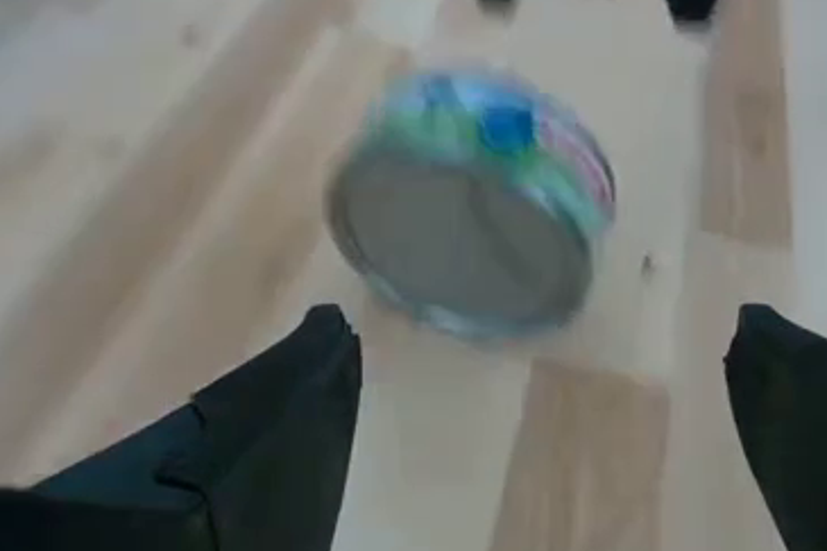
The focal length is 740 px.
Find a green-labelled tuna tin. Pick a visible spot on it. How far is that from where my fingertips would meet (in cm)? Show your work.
Where the fingertips would meet: at (541, 346), depth ≈ 11.0 cm
Green-labelled tuna tin: at (474, 191), depth ≈ 19.6 cm
Ahead = object depth - fingertip depth = 19.6 - 11.0 = 8.6 cm
Right of the fingertips ≈ -1.0 cm
Down from the fingertips ≈ -2.6 cm
Distance = sqrt(ahead^2 + right^2 + down^2) = sqrt(8.6^2 + (-1.0)^2 + (-2.6)^2) = 9.0 cm
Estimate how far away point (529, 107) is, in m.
0.20
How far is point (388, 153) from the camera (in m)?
0.20
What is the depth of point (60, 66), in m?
0.32
